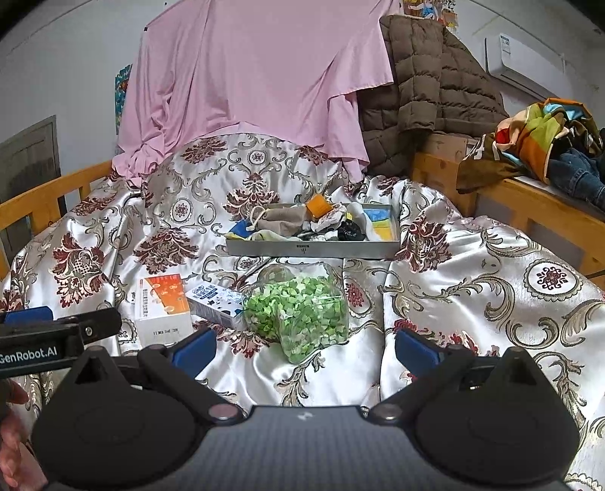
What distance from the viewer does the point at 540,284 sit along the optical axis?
0.25 metres

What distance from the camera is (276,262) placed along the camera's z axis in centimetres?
54.4

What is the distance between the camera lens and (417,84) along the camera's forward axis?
2.197 ft

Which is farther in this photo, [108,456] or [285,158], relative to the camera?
[285,158]

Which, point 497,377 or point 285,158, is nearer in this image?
point 497,377

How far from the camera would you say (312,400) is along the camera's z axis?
27.2 cm

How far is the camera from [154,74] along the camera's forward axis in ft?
3.15

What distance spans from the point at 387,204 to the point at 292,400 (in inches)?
23.43

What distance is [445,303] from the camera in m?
0.37

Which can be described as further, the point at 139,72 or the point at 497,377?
the point at 139,72

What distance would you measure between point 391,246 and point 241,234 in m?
0.33

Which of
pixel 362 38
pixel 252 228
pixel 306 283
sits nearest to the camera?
pixel 306 283

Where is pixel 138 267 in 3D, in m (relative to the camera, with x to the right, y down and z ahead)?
(-0.329, 0.009, 0.485)

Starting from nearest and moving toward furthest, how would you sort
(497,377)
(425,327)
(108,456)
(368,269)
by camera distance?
(108,456) < (497,377) < (425,327) < (368,269)

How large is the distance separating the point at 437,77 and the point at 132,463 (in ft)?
3.17

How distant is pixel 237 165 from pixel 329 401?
0.73 m

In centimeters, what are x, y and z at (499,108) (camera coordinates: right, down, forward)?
(70.6, -56.4, 72.3)

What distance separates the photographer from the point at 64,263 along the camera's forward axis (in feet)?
1.11

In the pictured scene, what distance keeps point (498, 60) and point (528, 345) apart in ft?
5.40

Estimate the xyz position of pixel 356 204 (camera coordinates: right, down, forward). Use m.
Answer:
(0.101, -0.119, 0.552)

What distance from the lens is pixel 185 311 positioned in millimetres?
330

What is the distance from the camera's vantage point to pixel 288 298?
0.36 m

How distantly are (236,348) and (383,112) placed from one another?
890mm
